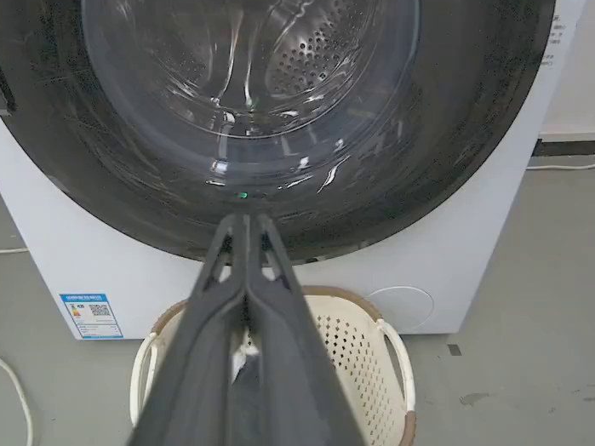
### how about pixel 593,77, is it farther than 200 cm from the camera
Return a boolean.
false

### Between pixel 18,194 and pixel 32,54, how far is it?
~18.9 cm

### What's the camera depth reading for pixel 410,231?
~52.8 cm

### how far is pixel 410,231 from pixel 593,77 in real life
~78.6 cm

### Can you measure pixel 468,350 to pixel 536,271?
~24.4 cm

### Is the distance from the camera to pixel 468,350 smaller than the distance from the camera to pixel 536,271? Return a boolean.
true

